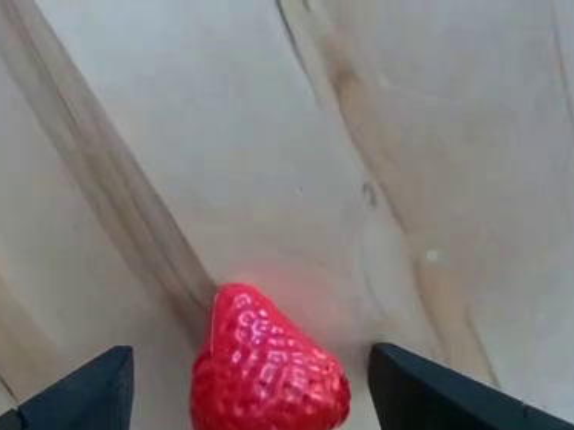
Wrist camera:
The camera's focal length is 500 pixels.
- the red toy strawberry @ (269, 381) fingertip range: 2 centimetres
